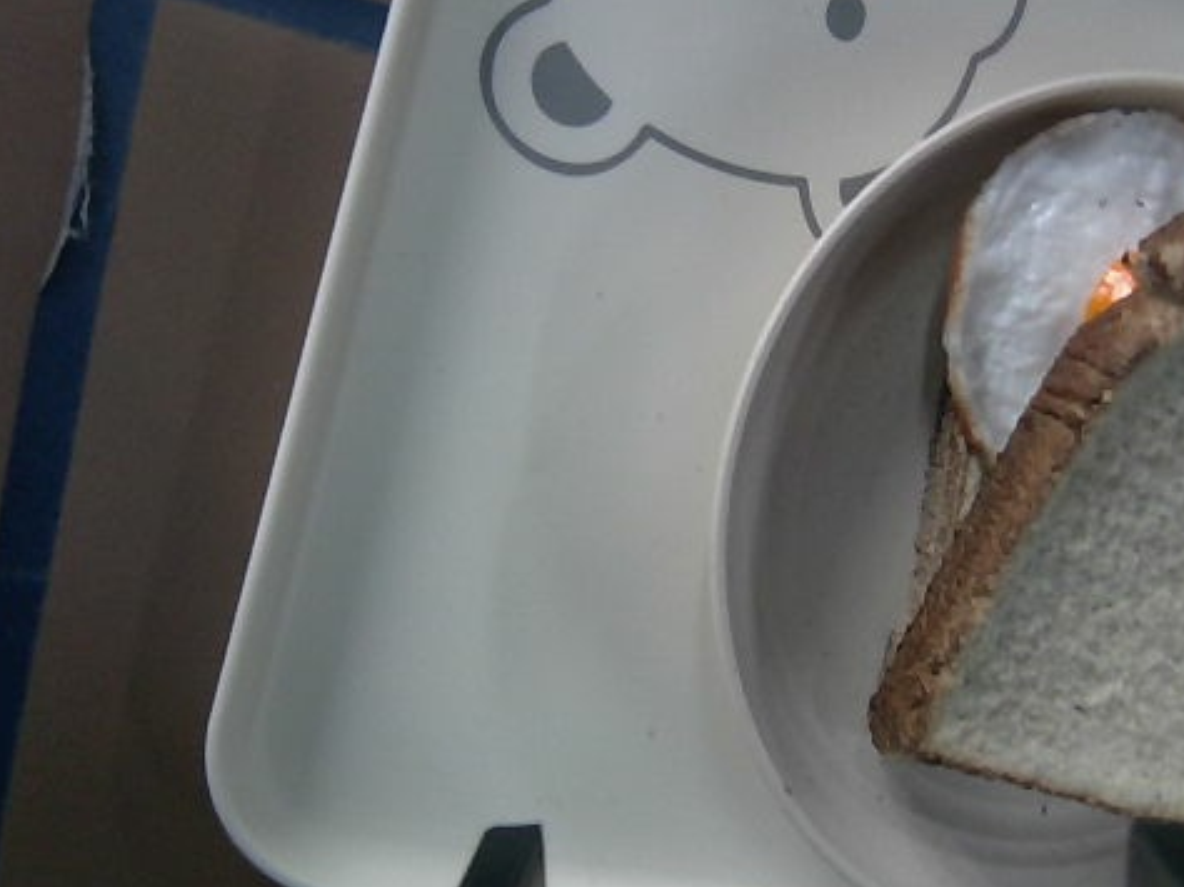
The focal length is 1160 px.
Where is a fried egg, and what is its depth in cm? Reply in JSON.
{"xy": [1072, 201], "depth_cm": 24.4}
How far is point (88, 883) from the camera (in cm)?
22.1
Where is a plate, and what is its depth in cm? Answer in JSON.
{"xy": [1012, 870], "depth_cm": 28.7}
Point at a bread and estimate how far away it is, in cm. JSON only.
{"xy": [1162, 583], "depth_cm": 24.7}
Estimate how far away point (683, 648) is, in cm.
25.3
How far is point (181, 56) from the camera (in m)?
0.211
